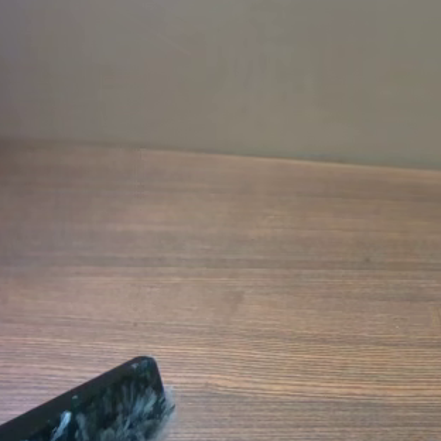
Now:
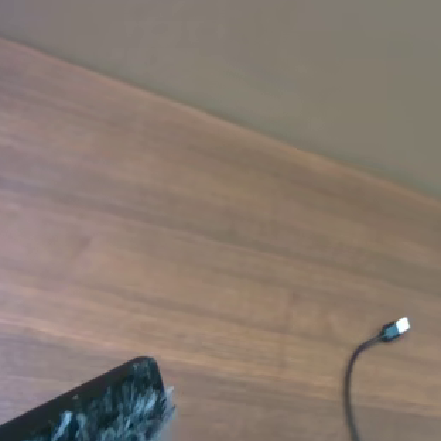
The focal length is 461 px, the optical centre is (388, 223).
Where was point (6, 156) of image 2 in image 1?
[163, 239]
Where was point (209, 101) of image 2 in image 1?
[318, 149]
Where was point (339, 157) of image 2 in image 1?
out of view
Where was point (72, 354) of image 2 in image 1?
[248, 401]
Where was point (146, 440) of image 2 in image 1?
on the gripper
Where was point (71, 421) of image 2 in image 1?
on the gripper
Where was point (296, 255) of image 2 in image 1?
[436, 268]
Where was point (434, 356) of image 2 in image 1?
out of view
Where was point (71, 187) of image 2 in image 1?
[218, 252]
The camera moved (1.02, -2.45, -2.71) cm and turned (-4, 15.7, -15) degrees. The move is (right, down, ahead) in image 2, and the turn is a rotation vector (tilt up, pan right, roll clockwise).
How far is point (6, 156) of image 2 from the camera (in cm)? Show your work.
Match in image 1: (163, 239)
Lens distortion: too large to triangulate
Depth by eye ≈ 37.6 cm
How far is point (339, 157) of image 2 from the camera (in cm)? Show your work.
Match in image 1: out of view, so can't triangulate
Depth by eye ≈ 66.5 cm
